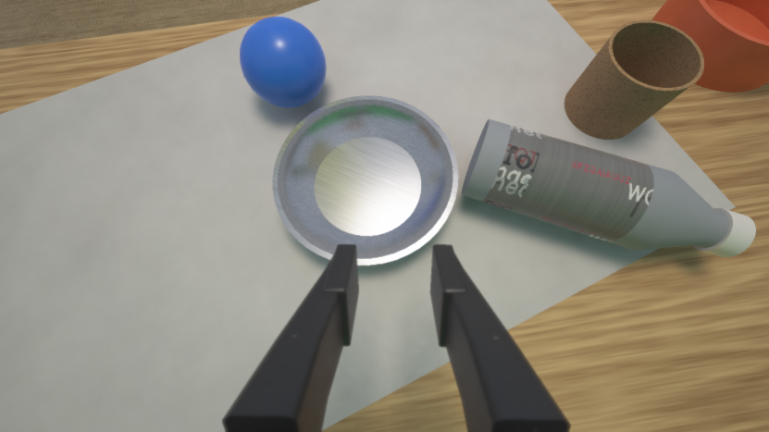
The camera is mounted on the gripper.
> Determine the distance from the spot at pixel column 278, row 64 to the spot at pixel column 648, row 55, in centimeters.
29
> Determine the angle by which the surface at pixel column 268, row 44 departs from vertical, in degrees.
68
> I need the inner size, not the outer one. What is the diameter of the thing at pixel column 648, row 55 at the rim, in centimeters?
6
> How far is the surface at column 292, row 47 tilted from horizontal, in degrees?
36
